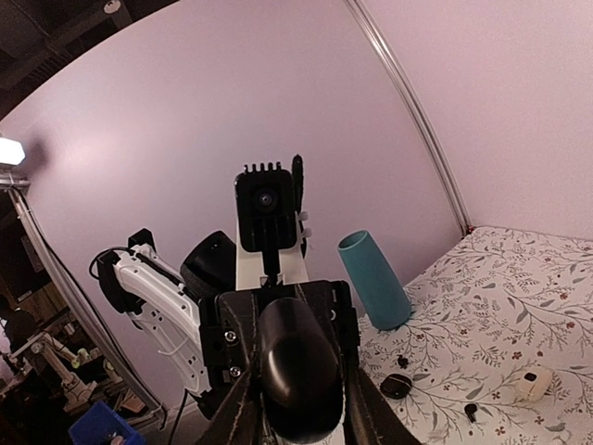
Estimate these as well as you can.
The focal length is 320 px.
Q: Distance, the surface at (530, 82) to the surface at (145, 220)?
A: 869 mm.
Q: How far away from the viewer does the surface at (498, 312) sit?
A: 488 mm.
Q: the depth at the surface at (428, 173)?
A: 837 mm.
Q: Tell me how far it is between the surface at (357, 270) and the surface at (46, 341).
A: 1236 mm.
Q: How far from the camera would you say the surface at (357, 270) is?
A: 608 mm.
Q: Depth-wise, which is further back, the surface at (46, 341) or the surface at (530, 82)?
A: The surface at (46, 341).
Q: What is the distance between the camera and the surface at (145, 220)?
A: 680 mm.
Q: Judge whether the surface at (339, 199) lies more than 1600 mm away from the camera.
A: No.
